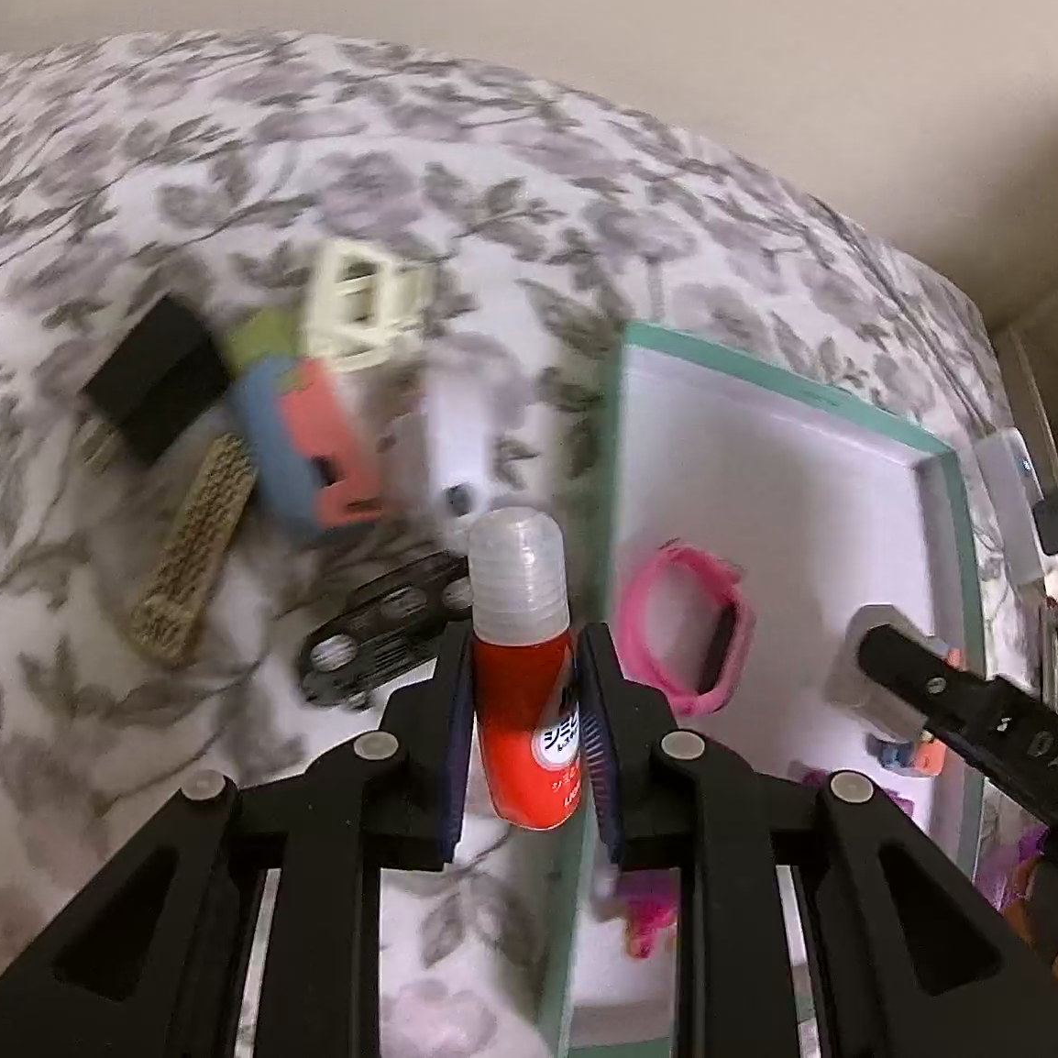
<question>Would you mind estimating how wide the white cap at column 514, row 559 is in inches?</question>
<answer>0.7 in.</answer>
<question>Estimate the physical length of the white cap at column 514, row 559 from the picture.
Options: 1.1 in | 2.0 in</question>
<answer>1.1 in</answer>
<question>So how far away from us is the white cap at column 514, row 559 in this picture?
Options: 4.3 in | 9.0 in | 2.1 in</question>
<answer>4.3 in</answer>
